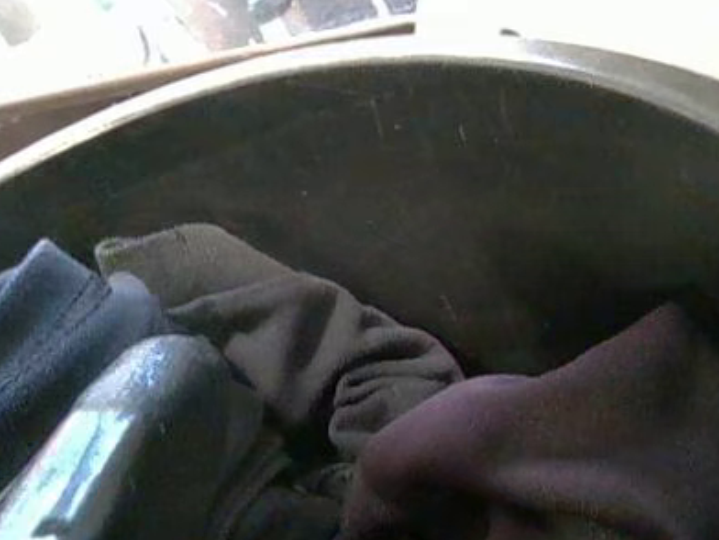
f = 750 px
**Question:** Say whether the surface at (690, 287) is located less than 0.1 m from the camera that shot this.
**Answer:** no

**Question:** Compute the depth of the surface at (118, 518) in camera coordinates.
**Answer:** It's about 0.068 m away.

**Question:** What margin of depth does the surface at (176, 118) have over the surface at (593, 452)?
**Answer:** 0.080 m, approximately.

**Question:** Please compare the surface at (549, 61) and the surface at (314, 509) and say which is nearer to the camera.
**Answer:** The surface at (549, 61) is closest.

